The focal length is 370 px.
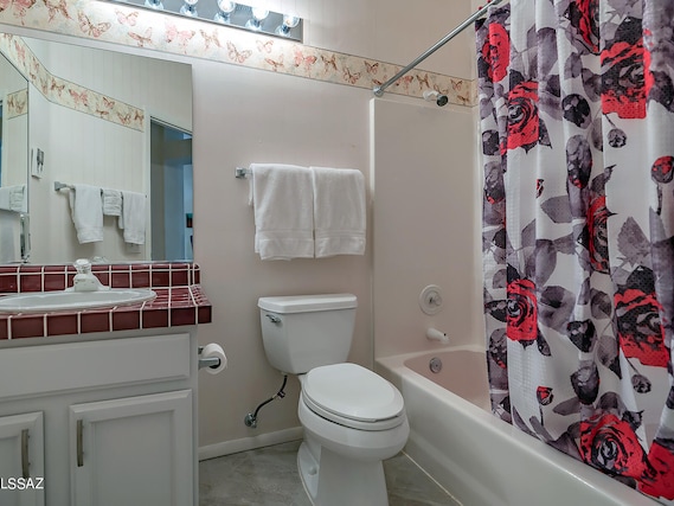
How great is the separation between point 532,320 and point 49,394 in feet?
4.31

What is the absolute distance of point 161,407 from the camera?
998 mm

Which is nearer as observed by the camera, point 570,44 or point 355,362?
point 570,44

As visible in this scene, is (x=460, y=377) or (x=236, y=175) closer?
(x=236, y=175)

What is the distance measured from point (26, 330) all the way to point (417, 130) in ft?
6.38

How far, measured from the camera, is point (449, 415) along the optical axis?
147 centimetres

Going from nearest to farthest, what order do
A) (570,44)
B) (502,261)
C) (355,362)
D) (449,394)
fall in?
(570,44), (502,261), (449,394), (355,362)

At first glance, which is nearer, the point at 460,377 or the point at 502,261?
the point at 502,261

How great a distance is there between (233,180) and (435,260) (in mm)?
1213

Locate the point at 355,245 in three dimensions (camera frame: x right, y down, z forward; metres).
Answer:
(0.09, -0.04, 1.84)

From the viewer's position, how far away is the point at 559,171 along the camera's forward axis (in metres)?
1.04

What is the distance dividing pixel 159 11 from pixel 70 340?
4.69 ft

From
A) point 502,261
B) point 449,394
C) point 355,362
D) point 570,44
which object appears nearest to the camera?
point 570,44

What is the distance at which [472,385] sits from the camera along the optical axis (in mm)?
2148

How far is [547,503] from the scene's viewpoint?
42.8 inches

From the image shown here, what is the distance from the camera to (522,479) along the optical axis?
3.79 feet

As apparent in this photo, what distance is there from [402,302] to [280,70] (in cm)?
137

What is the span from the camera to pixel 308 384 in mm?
1408

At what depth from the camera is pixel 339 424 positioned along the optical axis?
3.99 feet

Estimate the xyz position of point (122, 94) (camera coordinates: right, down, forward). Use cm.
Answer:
(-91, -67, 152)

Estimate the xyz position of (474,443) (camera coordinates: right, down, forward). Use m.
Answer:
(0.49, 0.68, 1.34)

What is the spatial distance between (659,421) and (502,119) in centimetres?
90

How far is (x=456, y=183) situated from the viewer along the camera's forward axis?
2.24 m
